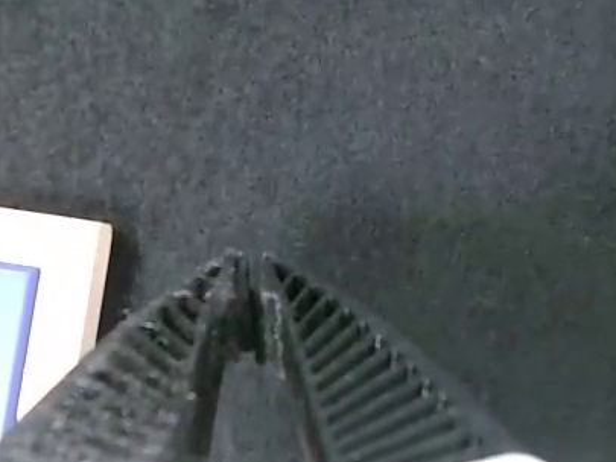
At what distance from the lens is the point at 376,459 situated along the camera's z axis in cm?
8.7

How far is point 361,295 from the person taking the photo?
0.483 ft

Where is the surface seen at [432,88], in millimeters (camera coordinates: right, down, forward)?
(27, -31, 148)

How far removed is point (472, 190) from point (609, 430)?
0.056 metres

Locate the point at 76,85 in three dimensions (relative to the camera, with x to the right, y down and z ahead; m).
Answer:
(-0.050, -0.031, 0.148)

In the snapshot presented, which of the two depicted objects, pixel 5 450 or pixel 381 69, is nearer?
pixel 5 450

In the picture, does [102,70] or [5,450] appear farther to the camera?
[102,70]

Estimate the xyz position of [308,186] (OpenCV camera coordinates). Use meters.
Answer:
(0.000, -0.010, 0.148)

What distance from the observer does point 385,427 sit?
3.59 inches

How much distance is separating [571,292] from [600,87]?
45 mm

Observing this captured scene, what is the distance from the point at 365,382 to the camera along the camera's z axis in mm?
98

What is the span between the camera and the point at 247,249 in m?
0.147

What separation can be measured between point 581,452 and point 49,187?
12.4cm

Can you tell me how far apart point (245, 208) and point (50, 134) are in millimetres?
45

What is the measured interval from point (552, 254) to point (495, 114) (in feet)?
0.105

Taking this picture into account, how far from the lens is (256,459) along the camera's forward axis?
14.7cm

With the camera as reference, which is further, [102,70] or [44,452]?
[102,70]

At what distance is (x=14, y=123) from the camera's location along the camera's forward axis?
148mm

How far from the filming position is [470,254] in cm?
14.7

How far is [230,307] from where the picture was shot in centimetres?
11.9

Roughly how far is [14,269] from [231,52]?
0.064 metres
